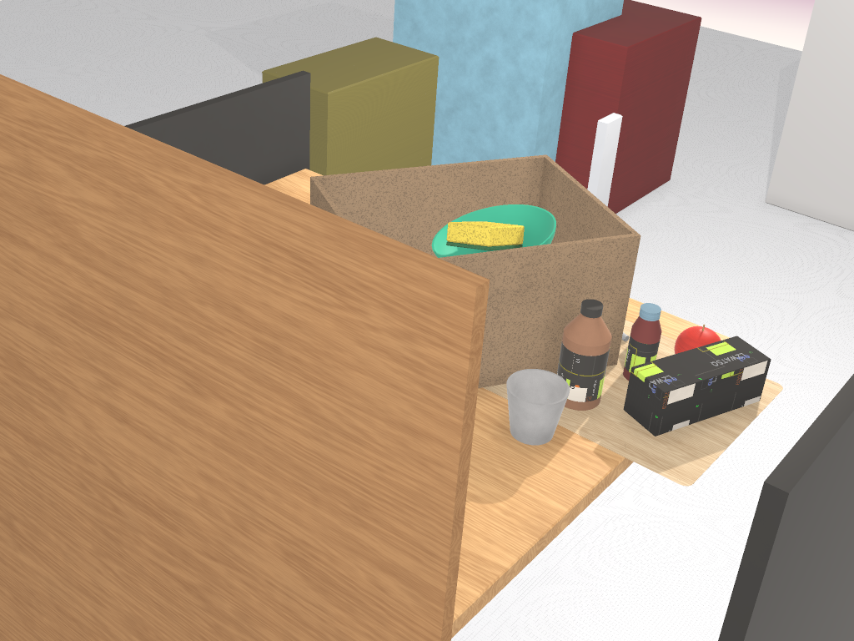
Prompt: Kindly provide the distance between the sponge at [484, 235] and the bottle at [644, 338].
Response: 0.27 meters

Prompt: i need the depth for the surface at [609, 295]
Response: 1.57 meters

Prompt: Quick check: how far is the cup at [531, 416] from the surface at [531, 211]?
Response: 0.40 meters

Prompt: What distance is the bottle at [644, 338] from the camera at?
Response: 1.57 meters

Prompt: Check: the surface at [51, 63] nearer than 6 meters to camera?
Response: yes

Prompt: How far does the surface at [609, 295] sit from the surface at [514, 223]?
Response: 0.22 meters

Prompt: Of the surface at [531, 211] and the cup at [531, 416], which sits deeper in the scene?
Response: the surface at [531, 211]

